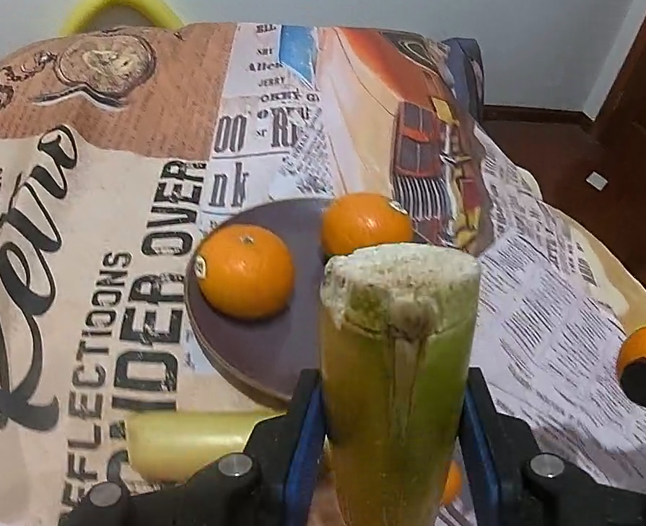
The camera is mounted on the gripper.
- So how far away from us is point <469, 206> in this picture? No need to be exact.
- about 0.41 metres
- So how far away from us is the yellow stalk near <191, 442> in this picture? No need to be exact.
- about 0.20 metres
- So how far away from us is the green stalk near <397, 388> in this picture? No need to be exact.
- about 0.08 metres
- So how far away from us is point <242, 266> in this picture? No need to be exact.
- about 0.26 metres
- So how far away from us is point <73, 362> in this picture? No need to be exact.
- about 0.25 metres
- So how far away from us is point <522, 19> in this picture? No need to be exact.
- about 1.42 metres
